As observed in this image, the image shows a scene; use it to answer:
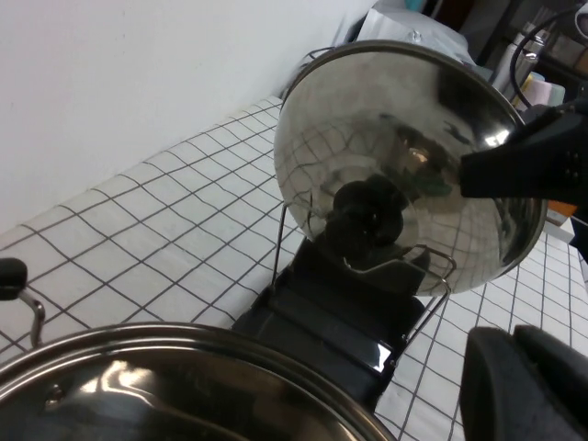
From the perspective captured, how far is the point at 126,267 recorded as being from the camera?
0.533 meters

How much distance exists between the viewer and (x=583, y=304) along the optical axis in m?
0.844

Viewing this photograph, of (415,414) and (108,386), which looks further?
(415,414)

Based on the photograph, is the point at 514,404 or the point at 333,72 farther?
the point at 333,72

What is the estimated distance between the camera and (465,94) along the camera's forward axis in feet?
1.074

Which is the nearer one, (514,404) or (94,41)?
(514,404)

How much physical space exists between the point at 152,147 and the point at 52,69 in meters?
0.247

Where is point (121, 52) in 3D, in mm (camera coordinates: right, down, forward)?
(-156, -162, 517)

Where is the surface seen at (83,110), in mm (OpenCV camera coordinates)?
(-191, -109, 516)

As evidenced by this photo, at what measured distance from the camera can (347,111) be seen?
36.0 centimetres

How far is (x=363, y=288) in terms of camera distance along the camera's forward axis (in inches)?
22.40

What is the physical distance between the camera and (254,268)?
1.991ft

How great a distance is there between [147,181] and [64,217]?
0.132 m

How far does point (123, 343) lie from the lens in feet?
0.933

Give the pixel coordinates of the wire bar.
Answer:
(446, 288)

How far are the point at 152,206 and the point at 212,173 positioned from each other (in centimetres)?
13.8

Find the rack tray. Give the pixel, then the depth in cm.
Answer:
[331, 318], 57.1 cm

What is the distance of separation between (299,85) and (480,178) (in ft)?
0.475

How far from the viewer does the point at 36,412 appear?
0.269m

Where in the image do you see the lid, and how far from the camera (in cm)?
(404,138), 34.3 cm
